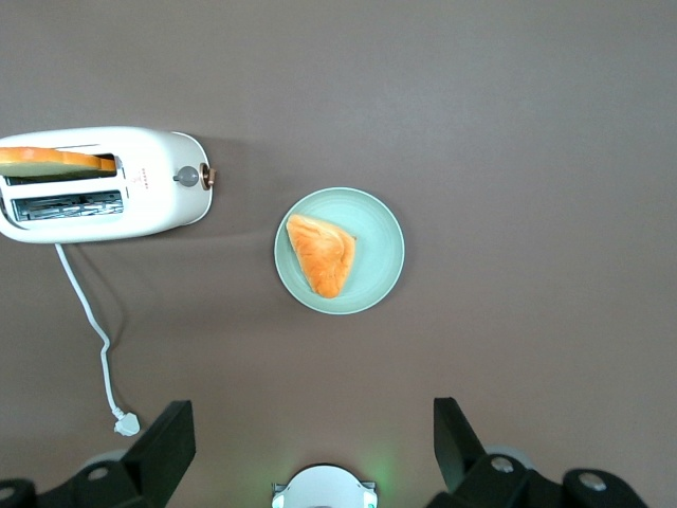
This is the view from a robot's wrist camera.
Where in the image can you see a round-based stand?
Round-based stand not found.
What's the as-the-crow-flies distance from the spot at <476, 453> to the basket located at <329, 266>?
No basket visible.
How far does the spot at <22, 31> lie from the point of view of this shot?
About 57.5 centimeters.
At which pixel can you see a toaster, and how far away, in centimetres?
<101, 185>, 46.7 centimeters
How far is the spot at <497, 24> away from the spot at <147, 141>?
About 50.6 centimeters.
